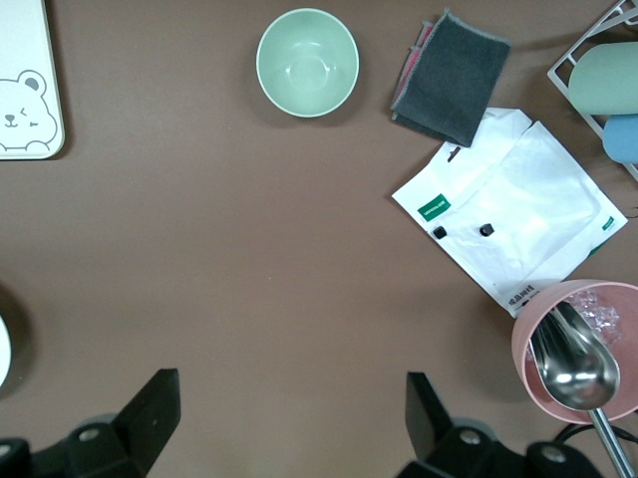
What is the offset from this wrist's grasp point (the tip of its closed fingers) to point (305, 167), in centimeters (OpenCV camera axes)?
(-1.1, -15.8, 35.5)

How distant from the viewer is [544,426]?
1.999ft

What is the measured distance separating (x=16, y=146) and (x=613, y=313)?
84.3 centimetres

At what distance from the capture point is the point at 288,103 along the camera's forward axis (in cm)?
48.4

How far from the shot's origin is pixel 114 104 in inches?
19.54

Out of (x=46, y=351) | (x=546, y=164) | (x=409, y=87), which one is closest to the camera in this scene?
(x=409, y=87)

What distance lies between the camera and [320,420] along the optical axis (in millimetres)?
598

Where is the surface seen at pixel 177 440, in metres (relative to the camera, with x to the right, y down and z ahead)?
(-0.225, 0.314, 0.600)

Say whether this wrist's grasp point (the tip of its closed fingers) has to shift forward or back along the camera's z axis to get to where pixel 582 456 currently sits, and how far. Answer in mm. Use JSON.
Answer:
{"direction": "back", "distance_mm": 68}

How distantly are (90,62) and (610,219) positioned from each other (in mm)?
729

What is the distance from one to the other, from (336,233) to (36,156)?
0.409 meters

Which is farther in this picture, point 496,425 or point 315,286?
point 496,425

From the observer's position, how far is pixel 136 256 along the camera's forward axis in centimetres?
53.8

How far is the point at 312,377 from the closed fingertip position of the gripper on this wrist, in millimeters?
444

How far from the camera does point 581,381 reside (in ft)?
1.639

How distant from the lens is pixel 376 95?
19.76 inches

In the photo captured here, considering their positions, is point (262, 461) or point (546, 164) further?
point (262, 461)

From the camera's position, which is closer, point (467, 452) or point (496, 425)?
point (467, 452)

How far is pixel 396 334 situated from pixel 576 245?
28.5 cm

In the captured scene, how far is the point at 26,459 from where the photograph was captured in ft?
0.331

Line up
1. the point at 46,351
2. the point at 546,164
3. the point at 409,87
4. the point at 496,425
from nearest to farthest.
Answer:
1. the point at 409,87
2. the point at 546,164
3. the point at 46,351
4. the point at 496,425

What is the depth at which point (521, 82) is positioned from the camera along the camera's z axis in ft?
1.647

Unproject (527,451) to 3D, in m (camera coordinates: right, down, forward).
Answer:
(0.053, 0.054, 0.098)

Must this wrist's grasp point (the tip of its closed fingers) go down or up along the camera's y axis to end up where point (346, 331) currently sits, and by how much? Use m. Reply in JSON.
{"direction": "down", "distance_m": 0.074}

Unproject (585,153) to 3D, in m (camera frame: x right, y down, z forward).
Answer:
(0.362, -0.119, 0.523)

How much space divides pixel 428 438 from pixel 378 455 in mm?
575

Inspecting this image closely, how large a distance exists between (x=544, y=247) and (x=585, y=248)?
6.0 cm
